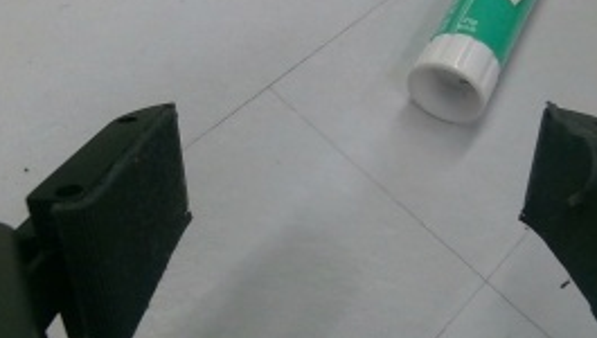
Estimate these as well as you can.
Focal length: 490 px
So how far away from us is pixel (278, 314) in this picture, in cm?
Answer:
13.3
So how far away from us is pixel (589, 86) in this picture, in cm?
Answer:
16.5
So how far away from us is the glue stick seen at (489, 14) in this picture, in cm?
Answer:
14.8
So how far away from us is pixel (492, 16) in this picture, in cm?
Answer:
14.8
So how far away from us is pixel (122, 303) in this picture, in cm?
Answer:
8.2
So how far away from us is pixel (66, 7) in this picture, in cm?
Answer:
18.6
